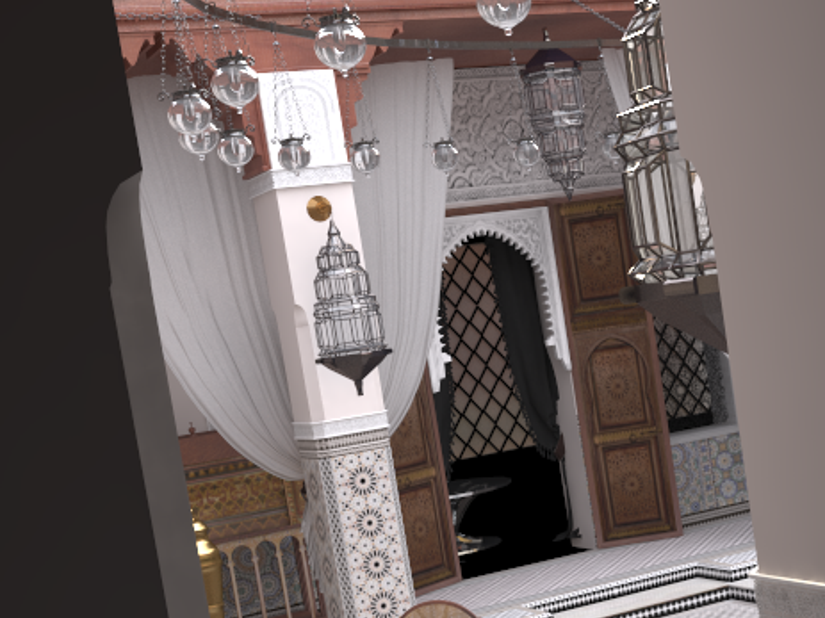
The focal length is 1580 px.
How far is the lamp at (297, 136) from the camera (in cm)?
380.8
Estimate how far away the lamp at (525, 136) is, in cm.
457.3
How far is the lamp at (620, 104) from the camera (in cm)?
474.8
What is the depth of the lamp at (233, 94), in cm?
350.9
